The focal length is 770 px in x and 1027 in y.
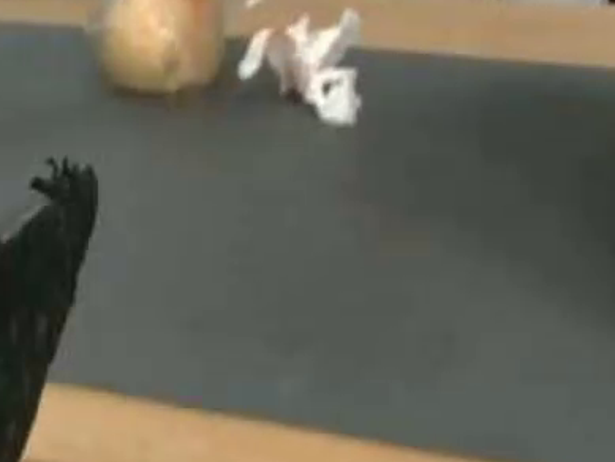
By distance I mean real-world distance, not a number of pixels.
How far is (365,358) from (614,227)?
14.8 centimetres

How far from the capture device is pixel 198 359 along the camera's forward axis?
288mm

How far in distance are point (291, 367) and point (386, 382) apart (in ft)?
0.12

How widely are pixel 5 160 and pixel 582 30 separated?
18.85 inches

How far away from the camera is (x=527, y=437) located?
25.1cm

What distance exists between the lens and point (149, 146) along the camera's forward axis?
44.8 cm

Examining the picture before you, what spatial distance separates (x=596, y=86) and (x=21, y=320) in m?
0.49

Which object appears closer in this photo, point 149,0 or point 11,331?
point 11,331

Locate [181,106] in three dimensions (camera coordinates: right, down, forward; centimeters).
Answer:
(-8.0, -6.0, 49.4)

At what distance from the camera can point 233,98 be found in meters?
0.51

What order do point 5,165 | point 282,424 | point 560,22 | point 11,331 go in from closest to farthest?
point 11,331 → point 282,424 → point 5,165 → point 560,22

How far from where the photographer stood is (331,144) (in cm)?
44.4

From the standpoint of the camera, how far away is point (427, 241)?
0.35 m

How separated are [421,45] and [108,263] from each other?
1.168ft

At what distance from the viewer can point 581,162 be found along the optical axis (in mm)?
419

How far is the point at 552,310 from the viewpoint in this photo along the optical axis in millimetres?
303

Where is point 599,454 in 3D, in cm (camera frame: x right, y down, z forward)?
(9.5, 5.4, 24.4)

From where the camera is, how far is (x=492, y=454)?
24.6cm

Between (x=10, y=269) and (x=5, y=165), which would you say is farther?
(x=5, y=165)

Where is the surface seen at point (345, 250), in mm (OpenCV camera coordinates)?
(18, 6, 347)

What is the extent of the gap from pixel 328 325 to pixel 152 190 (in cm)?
13.6

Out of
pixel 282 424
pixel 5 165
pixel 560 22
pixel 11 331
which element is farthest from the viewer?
pixel 560 22
